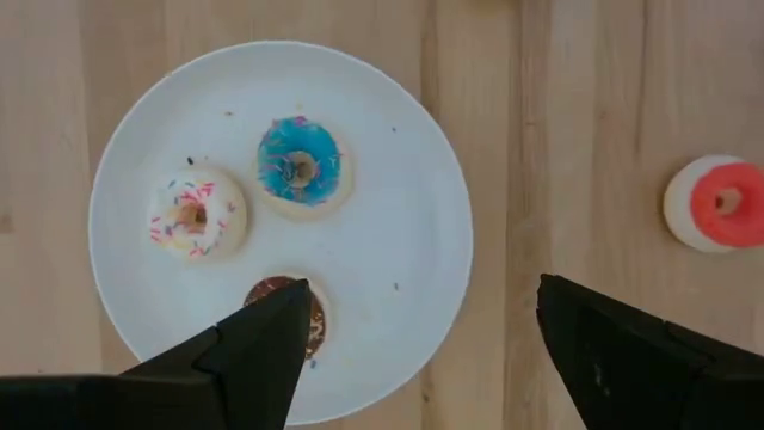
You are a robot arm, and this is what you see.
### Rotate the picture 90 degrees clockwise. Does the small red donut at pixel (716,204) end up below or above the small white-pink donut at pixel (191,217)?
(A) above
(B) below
B

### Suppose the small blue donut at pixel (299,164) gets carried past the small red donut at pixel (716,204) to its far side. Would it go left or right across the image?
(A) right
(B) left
A

